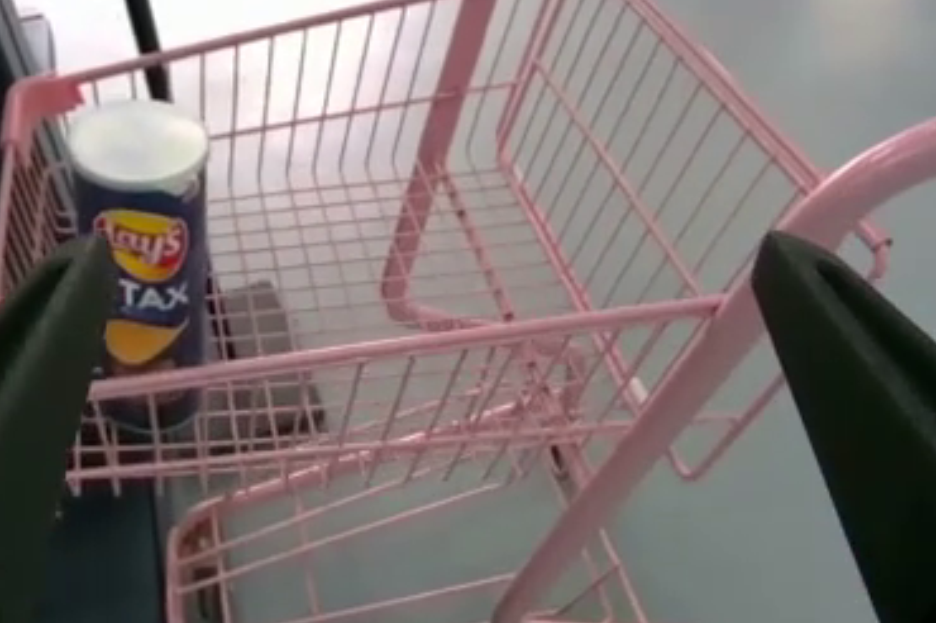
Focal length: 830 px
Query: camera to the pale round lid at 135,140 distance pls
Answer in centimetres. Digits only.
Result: 40.5
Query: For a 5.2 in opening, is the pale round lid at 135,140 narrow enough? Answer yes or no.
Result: Yes.
